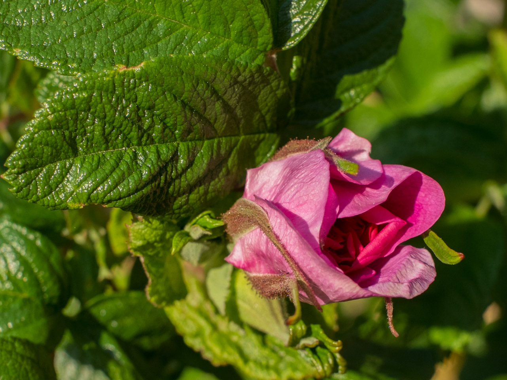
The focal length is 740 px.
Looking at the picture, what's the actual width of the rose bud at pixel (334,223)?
about 3.1cm
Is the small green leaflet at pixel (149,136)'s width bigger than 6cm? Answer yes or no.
no
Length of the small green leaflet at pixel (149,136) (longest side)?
about 5.2cm
